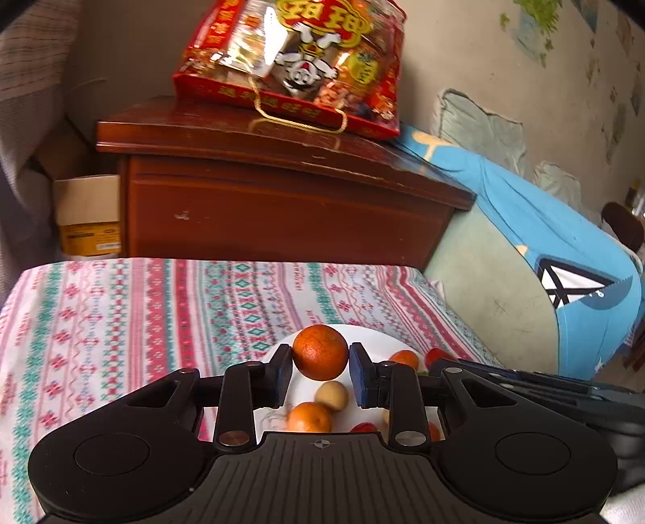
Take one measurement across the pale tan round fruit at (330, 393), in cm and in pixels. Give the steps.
Real size ≈ 2.7 cm
Edge pixels: (318, 387), (348, 402)
Apparent size = √((348 - 318)² + (402 - 387)²) = 34 px
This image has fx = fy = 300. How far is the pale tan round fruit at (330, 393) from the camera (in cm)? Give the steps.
Distance = focal length × real size / apparent size = 300 × 2.7 / 34 = 23.8 cm
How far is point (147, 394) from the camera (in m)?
0.076
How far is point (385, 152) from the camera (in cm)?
41.9
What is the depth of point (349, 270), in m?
0.408
